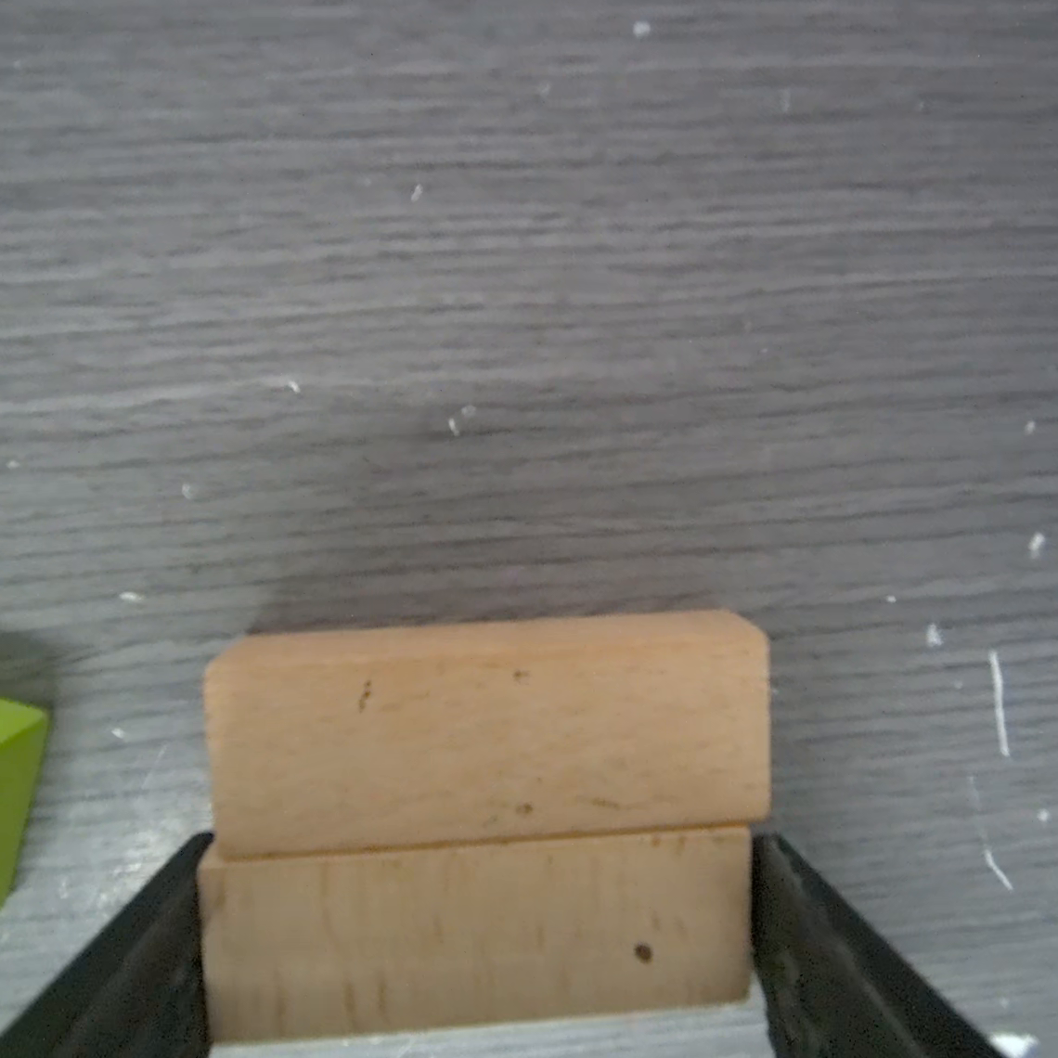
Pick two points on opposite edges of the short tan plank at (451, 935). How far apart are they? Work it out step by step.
True size ≈ 7.1 cm
Opposite edges: (203, 947), (748, 922)
Size in the image = sqrt((748 - 203)^2 + (947 - 922)^2) = 546 px
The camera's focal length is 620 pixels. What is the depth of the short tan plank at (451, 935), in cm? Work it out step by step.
Distance from the camera = focal length * true size / size in the image = 620 * 7.1 / 546 = 8.1 cm
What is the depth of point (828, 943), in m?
0.069
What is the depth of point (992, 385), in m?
0.098
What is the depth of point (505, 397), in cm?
9.4
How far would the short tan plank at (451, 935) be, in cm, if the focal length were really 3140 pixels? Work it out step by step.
Distance from the camera = focal length * true size / size in the image = 3140 * 7.1 / 546 = 40.8 cm
